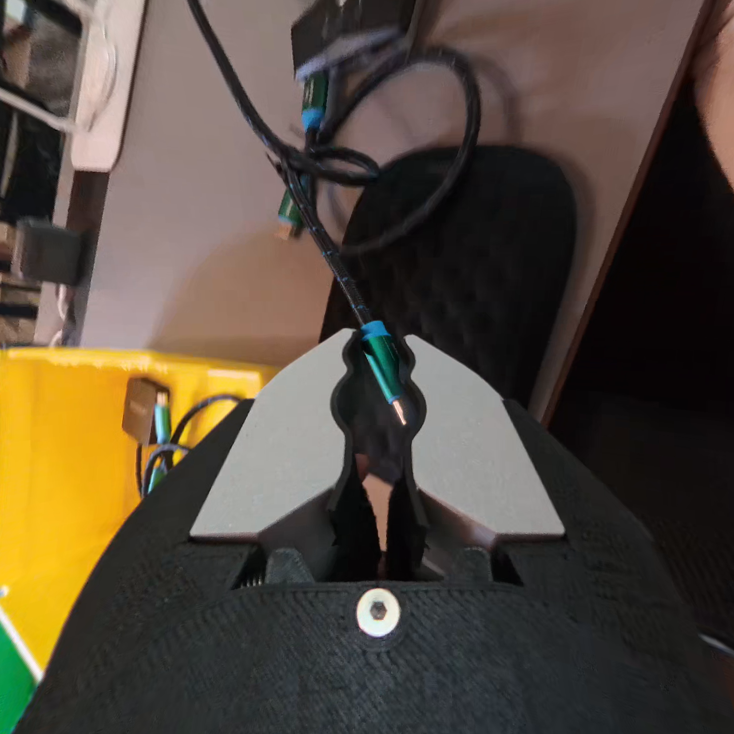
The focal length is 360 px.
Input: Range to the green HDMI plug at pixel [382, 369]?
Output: The camera is 13.1 cm from the green HDMI plug at pixel [382, 369].
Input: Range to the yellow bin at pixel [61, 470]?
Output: The camera is 36.4 cm from the yellow bin at pixel [61, 470].
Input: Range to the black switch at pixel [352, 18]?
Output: The camera is 21.4 cm from the black switch at pixel [352, 18].
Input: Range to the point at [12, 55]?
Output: The camera is 349.3 cm from the point at [12, 55].
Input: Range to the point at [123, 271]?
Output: The camera is 43.1 cm from the point at [123, 271].
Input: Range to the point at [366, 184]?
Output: The camera is 20.7 cm from the point at [366, 184].
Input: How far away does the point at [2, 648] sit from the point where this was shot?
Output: 46.1 cm.
